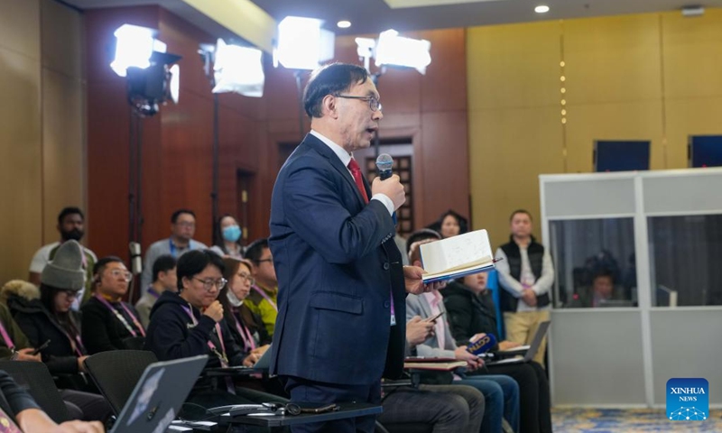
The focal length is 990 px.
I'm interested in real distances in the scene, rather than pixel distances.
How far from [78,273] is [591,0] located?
5.10 meters

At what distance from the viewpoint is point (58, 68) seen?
768 cm

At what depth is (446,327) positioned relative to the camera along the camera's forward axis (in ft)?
16.6

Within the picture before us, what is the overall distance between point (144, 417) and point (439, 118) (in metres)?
8.29

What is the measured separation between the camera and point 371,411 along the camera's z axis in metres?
2.32

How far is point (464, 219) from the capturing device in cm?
820

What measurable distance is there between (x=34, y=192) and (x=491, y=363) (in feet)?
12.6

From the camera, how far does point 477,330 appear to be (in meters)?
5.68

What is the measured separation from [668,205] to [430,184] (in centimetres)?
262

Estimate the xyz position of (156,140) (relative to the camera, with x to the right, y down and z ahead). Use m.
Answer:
(-1.65, -0.61, 7.95)

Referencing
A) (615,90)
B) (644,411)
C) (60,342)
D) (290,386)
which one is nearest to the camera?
(290,386)

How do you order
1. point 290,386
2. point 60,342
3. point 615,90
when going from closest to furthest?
1. point 290,386
2. point 60,342
3. point 615,90

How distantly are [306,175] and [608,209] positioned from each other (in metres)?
6.04

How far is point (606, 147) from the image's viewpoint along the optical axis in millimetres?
8172

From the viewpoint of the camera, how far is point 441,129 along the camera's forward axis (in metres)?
9.89

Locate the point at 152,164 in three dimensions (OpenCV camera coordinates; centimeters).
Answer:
(-168, -42, 795)

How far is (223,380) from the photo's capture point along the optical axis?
4.40m

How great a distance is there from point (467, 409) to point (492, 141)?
5957mm

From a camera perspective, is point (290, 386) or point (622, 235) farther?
point (622, 235)

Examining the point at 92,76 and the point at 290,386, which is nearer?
the point at 290,386

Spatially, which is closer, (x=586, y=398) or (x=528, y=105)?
(x=586, y=398)

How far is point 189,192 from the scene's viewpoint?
8.39 metres

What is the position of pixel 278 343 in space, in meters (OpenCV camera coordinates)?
(-0.20, 0.31, 2.43)
